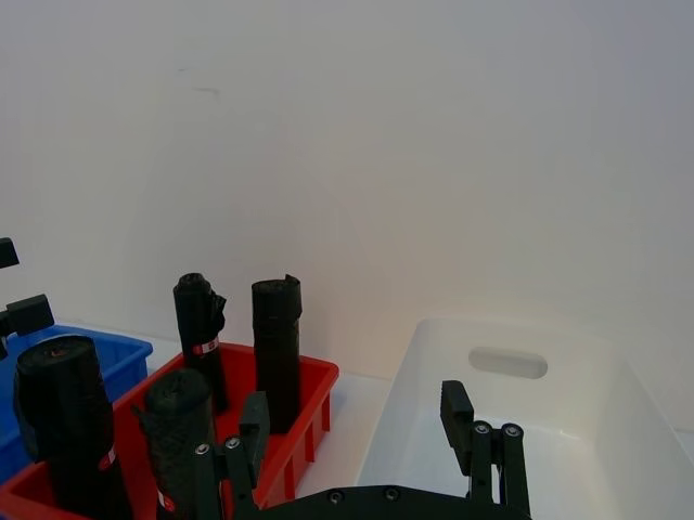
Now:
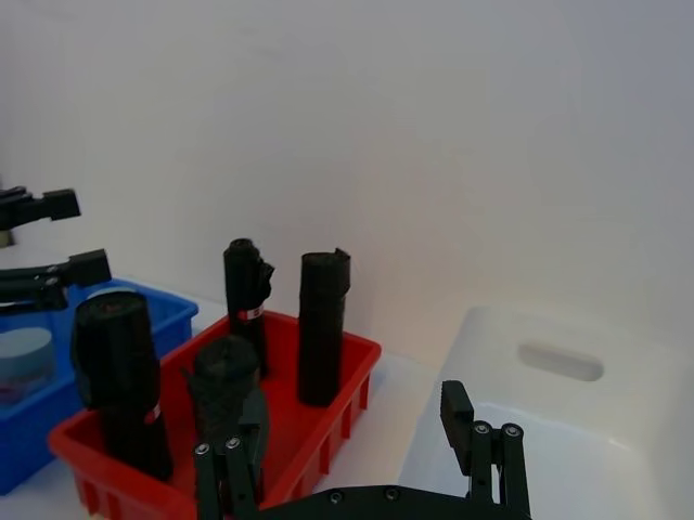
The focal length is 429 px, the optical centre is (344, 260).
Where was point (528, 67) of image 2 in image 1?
[449, 94]
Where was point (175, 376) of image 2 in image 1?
[130, 418]
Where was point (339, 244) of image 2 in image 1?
[288, 270]
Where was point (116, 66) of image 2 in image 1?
[51, 110]
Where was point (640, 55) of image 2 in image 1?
[542, 80]
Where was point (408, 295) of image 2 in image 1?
[361, 314]
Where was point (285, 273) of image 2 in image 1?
[238, 305]
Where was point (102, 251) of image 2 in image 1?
[42, 297]
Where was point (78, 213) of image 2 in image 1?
[17, 262]
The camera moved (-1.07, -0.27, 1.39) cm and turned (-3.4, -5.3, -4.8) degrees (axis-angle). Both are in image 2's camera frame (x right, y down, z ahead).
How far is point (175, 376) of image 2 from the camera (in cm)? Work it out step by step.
Same point in image 1: (130, 418)
Lens distortion: small
Corrected for the turn = (130, 418) rotated by (3.4, 5.3, 4.8) degrees = (170, 368)
Shift in y = 368 - 376 = -8 px, too small to triangulate
Estimated depth ≈ 40.0 cm
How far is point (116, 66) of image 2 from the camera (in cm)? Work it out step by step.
Same point in image 1: (51, 110)
Lens distortion: small
Corrected for the turn = (51, 110) rotated by (3.4, 5.3, 4.8) degrees = (114, 68)
Shift in x = 114 - 116 = -2 px, too small to triangulate
Estimated depth ≈ 56.7 cm
